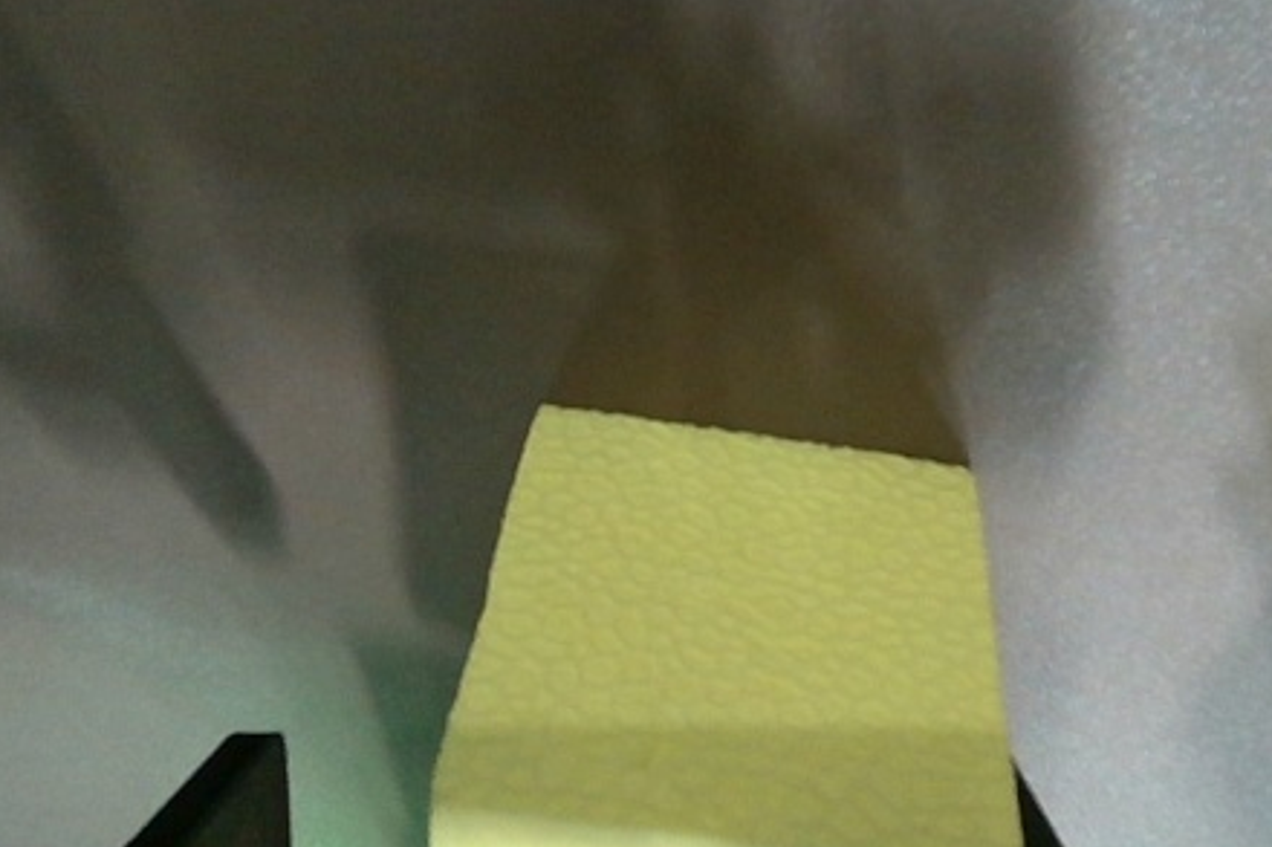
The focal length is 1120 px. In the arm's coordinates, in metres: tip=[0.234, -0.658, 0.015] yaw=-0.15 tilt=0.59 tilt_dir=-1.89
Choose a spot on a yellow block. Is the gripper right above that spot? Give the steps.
Yellow block: at (724, 796)
Spot straight below the gripper: (642, 666)
Gap right in the image ≈ 0.018 m
Gap up in the image ≈ 0.049 m (measured parallel to the ground, though from here the point appears below the landing spot)
Image right, in the arm's axes = (cos(yaw), sin(yaw)) = (cos(-0.15), sin(-0.15)) = (0.989, -0.149)
Image up, in the arm's axes = (-sin(yaw), cos(yaw)) = (0.149, 0.989)
Move = gap right × image right + gap up × image up = 0.018 × (0.989, -0.149) + 0.049 × (0.149, 0.989) = (0.025, 0.046) m
New position = tip + move = (0.234, -0.658) + (0.025, 0.046) = (0.259, -0.612) m
Length of the move = √(0.025² + 0.046²) = 0.052 m
Lined up (within 0.02 m)? 0.052 ≥ 0.02, so no
